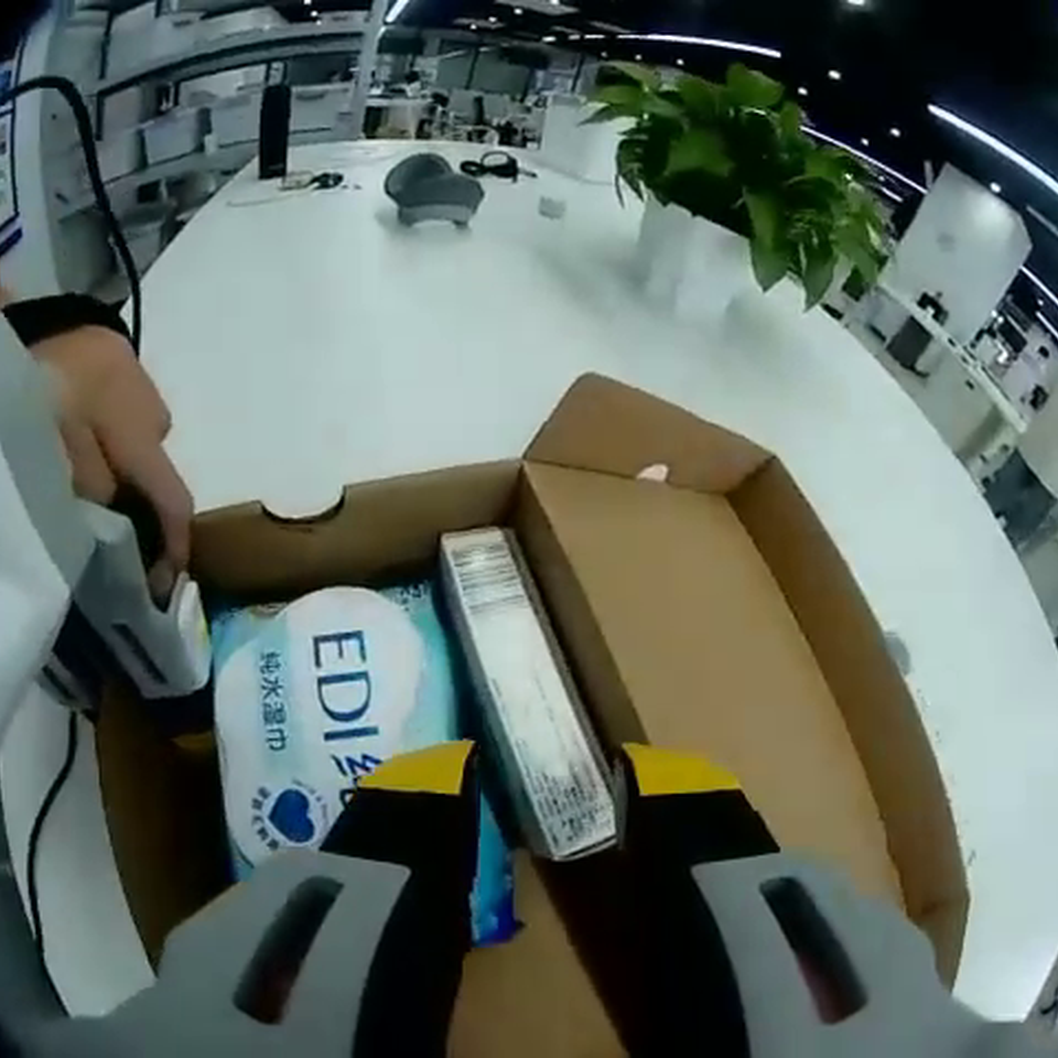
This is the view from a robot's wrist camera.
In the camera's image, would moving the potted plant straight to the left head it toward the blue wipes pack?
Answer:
yes
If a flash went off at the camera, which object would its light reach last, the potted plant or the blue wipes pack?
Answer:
the potted plant
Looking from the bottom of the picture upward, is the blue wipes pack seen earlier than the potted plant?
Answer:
yes
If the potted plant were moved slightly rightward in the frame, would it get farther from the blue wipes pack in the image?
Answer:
yes
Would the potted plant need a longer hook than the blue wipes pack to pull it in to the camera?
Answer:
yes
